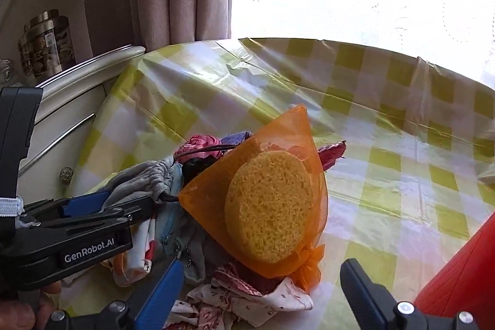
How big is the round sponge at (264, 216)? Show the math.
Real size: about 7.4 cm
Edge pixels: (252, 258), (284, 150)
Size in pixels = sqrt((284 - 252)^2 + (258 - 150)^2) = 113 px
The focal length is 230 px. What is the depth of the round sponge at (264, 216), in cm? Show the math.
Distance = focal length * real size / size in pixels = 230 * 7.4 / 113 = 15.1 cm
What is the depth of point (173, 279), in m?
0.10
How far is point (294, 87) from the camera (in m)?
0.43
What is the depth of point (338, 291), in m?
0.19
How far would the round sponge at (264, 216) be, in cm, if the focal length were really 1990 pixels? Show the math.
Distance = focal length * real size / size in pixels = 1990 * 7.4 / 113 = 130.3 cm
